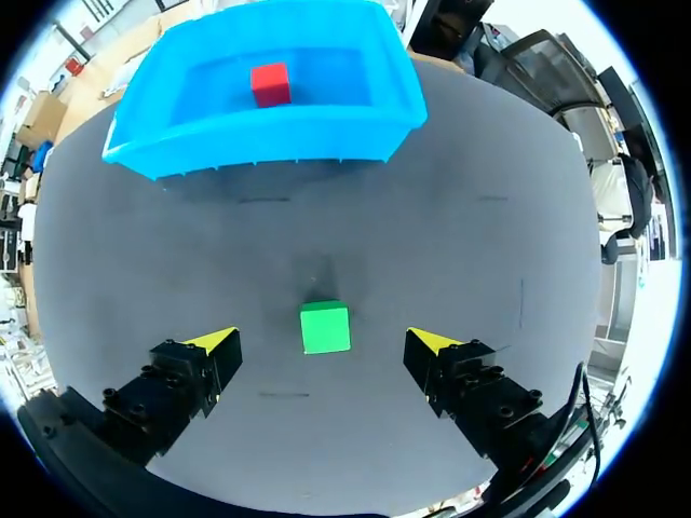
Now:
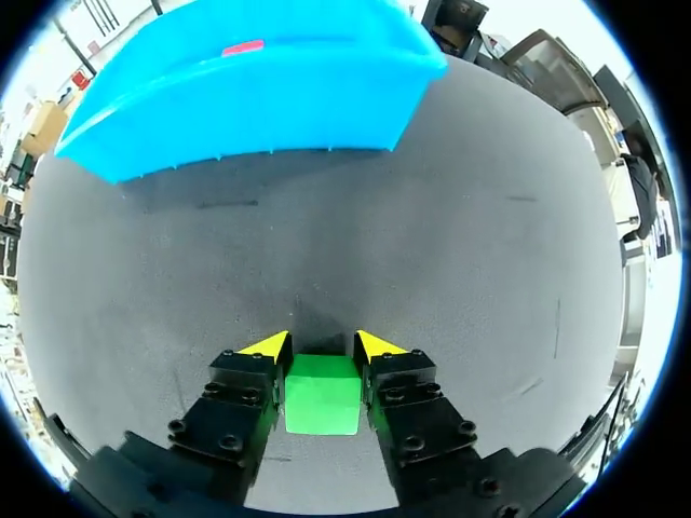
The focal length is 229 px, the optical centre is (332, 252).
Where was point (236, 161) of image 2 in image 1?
[267, 166]
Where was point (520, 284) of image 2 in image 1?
[482, 268]
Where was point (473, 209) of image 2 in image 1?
[445, 209]
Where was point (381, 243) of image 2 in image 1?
[374, 232]
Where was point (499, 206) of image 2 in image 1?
[468, 207]
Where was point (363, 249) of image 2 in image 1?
[361, 236]
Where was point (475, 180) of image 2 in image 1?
[450, 186]
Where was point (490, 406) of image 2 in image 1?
hidden
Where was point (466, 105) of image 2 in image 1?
[453, 119]
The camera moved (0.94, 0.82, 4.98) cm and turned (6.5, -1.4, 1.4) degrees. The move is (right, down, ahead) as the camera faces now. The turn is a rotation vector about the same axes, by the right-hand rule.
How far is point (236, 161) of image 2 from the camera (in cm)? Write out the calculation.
Same point in image 1: (267, 166)
Lens distortion: too large to triangulate
Depth by eye ≈ 11.9 cm
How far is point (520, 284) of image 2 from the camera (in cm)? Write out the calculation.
Same point in image 1: (482, 268)
Lens distortion: too large to triangulate
Depth by eye ≈ 11.5 cm
